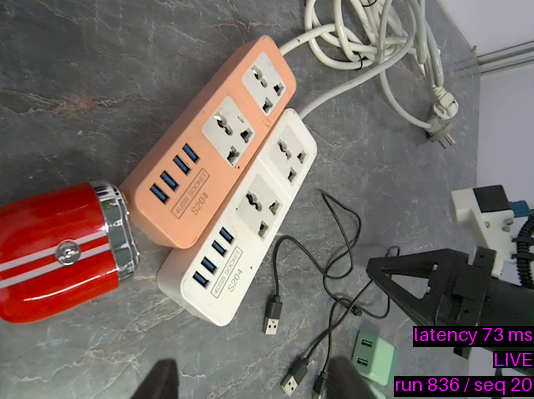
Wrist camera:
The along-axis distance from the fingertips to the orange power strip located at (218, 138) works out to fifteen centimetres.
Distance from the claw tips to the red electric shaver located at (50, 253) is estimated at eleven centimetres.
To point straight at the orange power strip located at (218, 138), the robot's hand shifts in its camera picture up.
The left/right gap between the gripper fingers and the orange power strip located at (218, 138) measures two centimetres to the left.
